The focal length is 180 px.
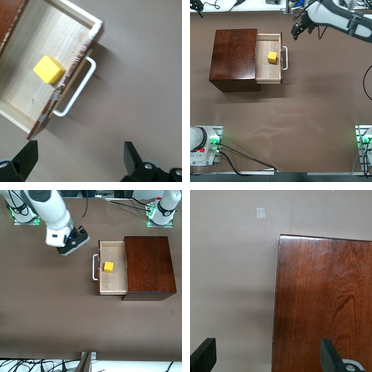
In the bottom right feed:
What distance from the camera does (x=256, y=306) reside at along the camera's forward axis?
57.9cm

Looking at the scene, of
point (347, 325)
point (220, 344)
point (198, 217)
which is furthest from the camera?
point (220, 344)

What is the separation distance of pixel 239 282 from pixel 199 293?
133 millimetres

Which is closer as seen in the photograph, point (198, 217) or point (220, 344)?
point (198, 217)

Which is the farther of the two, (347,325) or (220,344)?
(220,344)

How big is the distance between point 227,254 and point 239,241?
0.055 metres

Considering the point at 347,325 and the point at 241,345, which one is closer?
the point at 347,325

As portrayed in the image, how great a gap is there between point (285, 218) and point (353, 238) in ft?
0.721

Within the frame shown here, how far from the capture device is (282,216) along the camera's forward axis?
1.763ft

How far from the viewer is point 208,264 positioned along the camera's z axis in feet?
1.807

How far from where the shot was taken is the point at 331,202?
53.7 centimetres

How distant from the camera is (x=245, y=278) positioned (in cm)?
56.3

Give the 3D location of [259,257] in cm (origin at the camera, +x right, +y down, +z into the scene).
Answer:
(-6.7, -7.3, 55.4)

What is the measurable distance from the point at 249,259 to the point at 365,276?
33.7 centimetres

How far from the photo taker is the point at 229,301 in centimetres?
57.2

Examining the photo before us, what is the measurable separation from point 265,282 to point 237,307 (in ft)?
0.407

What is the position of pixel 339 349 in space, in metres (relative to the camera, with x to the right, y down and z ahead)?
(0.128, 0.149, 0.389)

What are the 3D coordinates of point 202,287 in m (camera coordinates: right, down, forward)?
(-0.251, 0.022, 0.562)

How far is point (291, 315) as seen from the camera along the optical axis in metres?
0.371

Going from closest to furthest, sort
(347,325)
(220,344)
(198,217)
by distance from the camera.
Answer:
1. (347,325)
2. (198,217)
3. (220,344)

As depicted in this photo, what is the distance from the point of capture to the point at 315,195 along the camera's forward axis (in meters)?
0.531

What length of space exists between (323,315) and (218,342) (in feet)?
1.286

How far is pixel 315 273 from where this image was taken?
0.358 m
